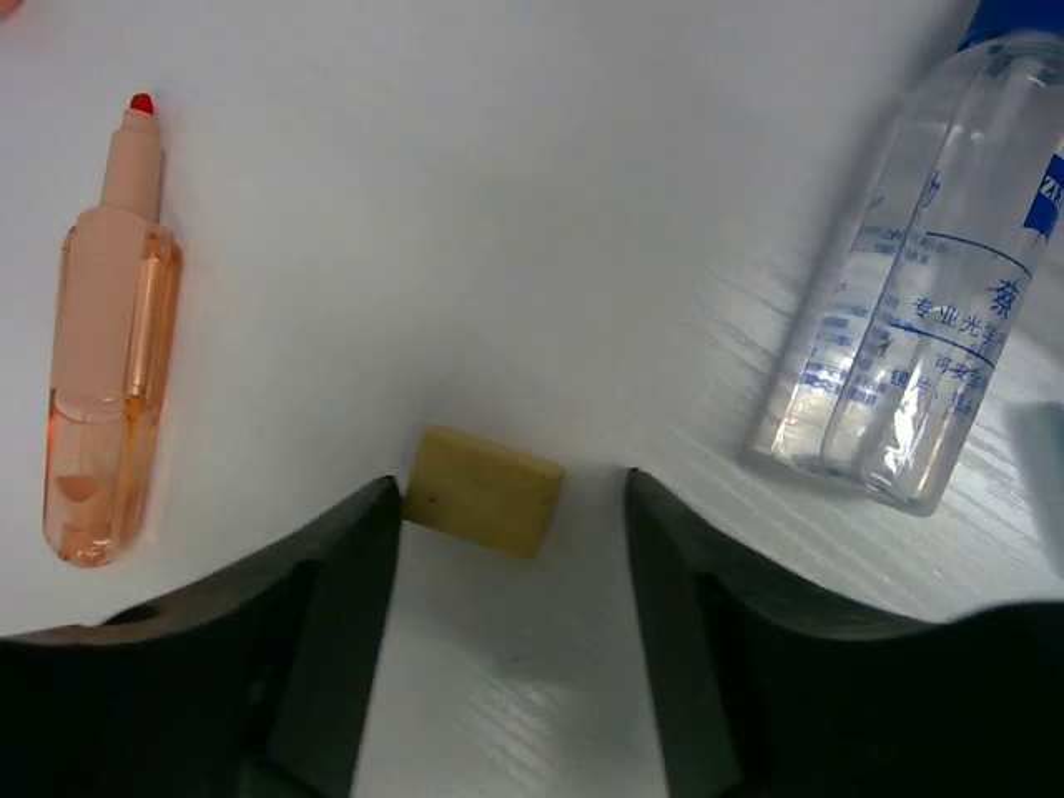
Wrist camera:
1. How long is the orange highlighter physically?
approx. 11.4cm
